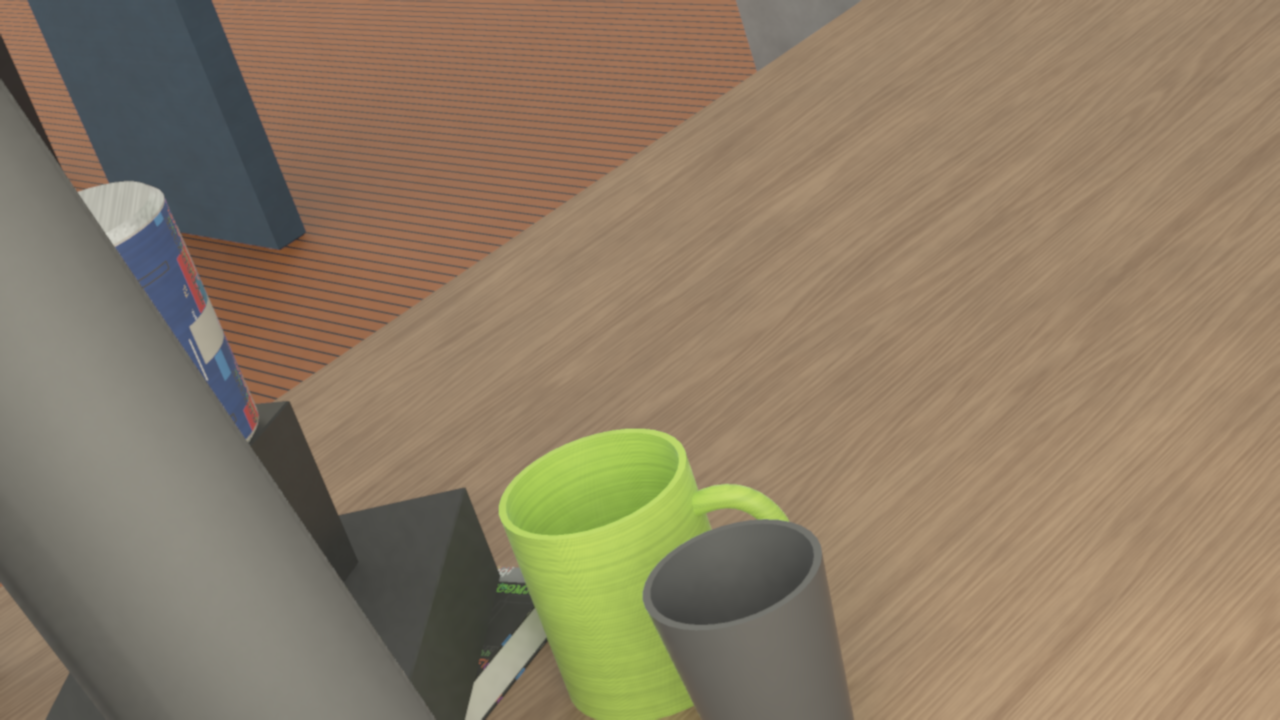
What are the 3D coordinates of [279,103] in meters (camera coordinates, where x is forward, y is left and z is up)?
(3.893, 0.630, 0.448)

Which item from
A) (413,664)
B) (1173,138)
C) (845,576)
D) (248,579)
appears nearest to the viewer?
(248,579)

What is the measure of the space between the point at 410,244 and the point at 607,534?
2.276 metres

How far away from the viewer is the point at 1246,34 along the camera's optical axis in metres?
1.364

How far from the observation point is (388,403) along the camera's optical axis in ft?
4.172

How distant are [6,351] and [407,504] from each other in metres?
0.506

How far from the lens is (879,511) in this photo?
101.6 centimetres

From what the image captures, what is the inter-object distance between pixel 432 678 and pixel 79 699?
158 millimetres

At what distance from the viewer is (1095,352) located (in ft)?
3.554

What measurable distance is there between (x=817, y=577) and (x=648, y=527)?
0.371 feet

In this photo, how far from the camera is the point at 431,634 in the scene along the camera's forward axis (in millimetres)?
915

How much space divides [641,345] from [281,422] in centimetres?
34.7

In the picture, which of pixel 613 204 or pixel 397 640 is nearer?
pixel 397 640

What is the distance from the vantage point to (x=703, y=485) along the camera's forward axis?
1084 mm

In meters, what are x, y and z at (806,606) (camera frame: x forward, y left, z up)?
(0.794, -0.059, -0.088)

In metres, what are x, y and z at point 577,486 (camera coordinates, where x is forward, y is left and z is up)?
(0.964, 0.027, -0.055)

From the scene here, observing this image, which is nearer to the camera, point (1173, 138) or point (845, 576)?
point (845, 576)

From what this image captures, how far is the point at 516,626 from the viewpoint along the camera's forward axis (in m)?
0.986

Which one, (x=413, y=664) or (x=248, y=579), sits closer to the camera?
(x=248, y=579)

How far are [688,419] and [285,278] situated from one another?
208.5 centimetres

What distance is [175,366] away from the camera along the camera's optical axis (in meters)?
0.541

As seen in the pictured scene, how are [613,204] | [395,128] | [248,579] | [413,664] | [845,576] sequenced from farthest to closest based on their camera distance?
[395,128]
[613,204]
[845,576]
[413,664]
[248,579]

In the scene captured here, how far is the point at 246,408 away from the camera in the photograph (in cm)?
90.5
